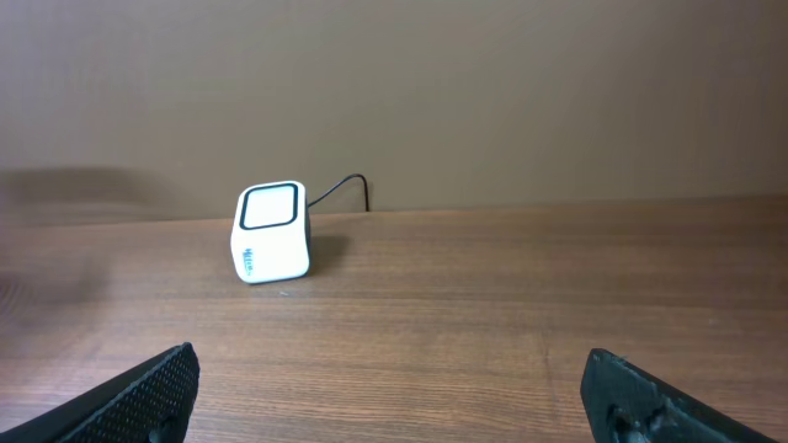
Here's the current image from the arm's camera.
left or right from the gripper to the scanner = Left
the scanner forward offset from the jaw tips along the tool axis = 0.354 metres
